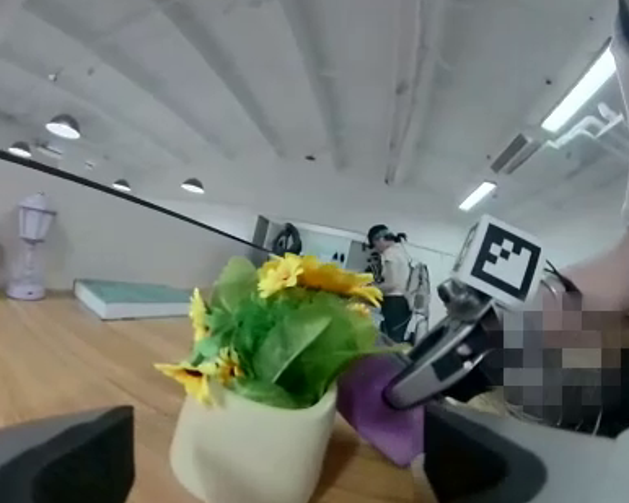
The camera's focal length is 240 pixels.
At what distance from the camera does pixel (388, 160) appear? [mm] That's 4597 mm.
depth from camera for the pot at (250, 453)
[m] Approximately 0.097 m.
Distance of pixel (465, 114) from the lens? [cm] Approximately 291.8 cm.
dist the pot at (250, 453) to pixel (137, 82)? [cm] I'd say 491.3 cm.
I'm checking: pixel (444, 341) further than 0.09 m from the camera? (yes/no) Yes.
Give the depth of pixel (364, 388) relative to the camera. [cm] Somewhere near 20.2 cm.
